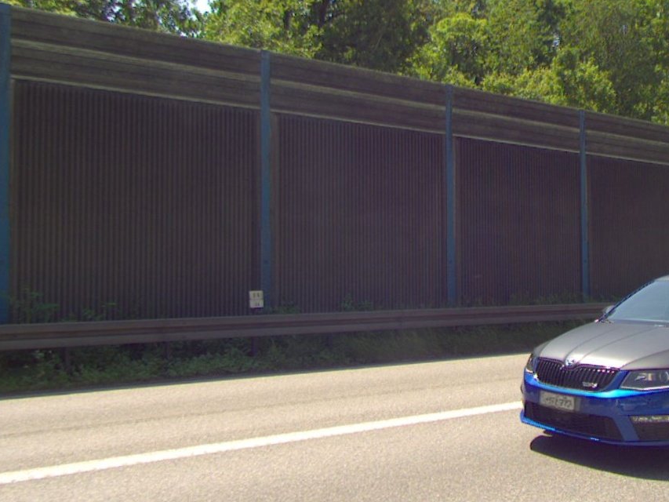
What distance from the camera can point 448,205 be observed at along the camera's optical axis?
50.5 ft

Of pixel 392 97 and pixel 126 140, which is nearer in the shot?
pixel 126 140

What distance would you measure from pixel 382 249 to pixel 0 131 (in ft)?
21.5

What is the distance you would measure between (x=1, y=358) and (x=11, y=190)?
241 cm

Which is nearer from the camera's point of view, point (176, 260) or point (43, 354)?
point (43, 354)

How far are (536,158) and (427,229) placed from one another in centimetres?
341

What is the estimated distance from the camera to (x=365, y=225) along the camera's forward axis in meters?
14.3

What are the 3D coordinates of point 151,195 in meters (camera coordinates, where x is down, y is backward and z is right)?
(-0.83, -12.41, -2.79)

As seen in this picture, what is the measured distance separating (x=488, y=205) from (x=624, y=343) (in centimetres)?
1011

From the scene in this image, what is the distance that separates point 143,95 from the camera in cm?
1243

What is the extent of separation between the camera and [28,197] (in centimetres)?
1150

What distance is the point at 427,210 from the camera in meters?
15.0

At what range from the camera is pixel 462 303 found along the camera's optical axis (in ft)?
49.4

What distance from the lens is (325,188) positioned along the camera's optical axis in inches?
551

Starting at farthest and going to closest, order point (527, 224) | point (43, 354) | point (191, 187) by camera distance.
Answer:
point (527, 224), point (191, 187), point (43, 354)

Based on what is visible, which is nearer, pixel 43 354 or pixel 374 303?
pixel 43 354

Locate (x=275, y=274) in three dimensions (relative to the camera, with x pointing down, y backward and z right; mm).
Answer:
(379, -13441, -978)

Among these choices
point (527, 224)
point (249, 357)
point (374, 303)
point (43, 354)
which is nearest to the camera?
point (43, 354)

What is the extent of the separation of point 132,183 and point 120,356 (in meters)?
2.57

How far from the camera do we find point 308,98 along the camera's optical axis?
13.9m

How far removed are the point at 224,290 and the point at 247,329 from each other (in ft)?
5.01

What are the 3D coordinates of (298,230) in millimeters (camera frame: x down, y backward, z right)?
(-333, -13650, -600)

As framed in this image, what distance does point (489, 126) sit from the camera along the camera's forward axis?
16067 mm
